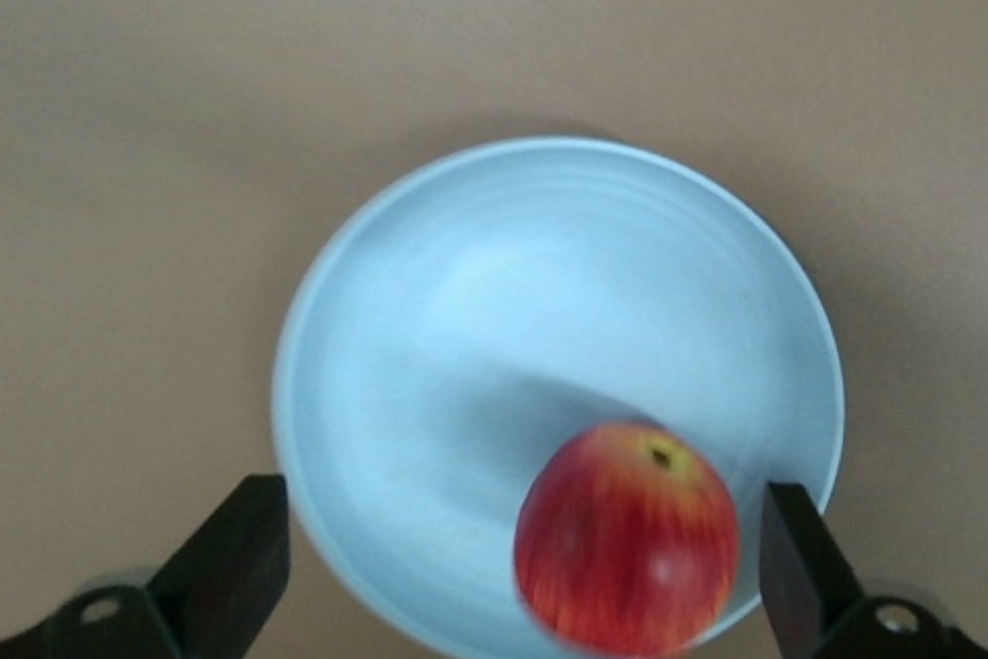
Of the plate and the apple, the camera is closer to the apple.
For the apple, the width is 73 mm.
